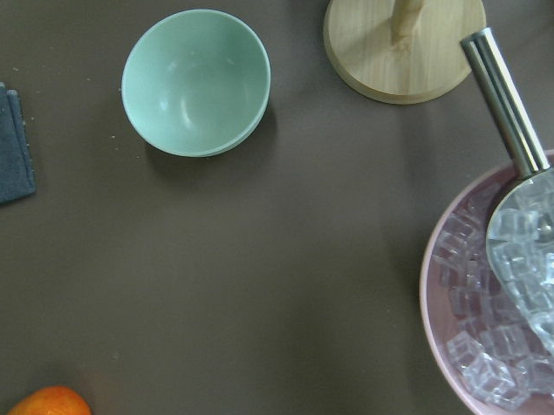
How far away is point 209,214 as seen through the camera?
1.296 feet

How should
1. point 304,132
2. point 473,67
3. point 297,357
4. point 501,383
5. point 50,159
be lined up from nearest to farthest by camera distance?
point 473,67, point 501,383, point 297,357, point 304,132, point 50,159

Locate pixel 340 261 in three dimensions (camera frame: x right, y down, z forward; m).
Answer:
(0.059, 0.050, 0.373)

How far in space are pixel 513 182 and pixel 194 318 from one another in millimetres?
290

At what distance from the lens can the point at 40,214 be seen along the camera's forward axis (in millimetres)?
419

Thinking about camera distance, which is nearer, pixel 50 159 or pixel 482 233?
pixel 482 233

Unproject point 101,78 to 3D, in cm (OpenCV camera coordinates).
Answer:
(-18.7, -13.8, 42.9)

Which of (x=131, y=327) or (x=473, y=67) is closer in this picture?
(x=473, y=67)

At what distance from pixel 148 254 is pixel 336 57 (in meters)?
0.264

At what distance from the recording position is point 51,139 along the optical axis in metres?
0.428

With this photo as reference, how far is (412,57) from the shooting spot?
37.7cm

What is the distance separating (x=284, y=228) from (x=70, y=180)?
230 millimetres

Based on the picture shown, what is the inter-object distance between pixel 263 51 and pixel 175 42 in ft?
0.303

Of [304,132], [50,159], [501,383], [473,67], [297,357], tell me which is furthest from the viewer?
[50,159]

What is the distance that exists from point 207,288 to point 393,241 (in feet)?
0.590

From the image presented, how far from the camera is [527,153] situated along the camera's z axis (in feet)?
0.815

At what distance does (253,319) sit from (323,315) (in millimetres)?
65

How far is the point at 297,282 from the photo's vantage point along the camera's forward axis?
1.233 feet

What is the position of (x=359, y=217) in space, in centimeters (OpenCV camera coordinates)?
(7.7, 0.9, 37.5)

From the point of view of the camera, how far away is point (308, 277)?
1.230 feet

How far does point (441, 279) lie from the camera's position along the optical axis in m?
0.330

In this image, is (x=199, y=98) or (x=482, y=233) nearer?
(x=482, y=233)

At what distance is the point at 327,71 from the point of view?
397 millimetres
